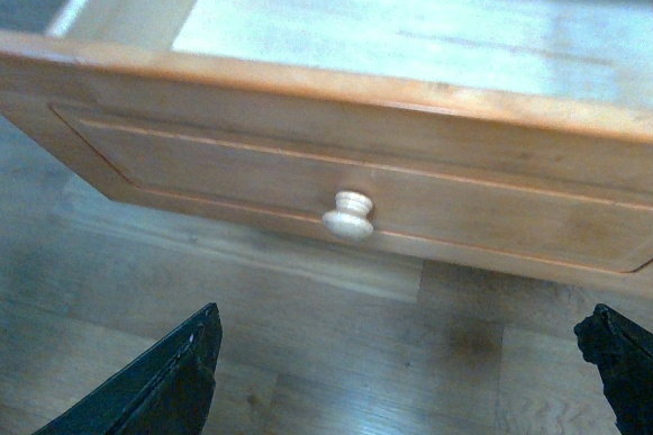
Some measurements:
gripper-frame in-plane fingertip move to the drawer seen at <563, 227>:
right: 0.08 m, down: 0.04 m
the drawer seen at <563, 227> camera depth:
0.20 m
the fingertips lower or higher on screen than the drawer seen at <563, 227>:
lower
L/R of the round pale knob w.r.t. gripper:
left
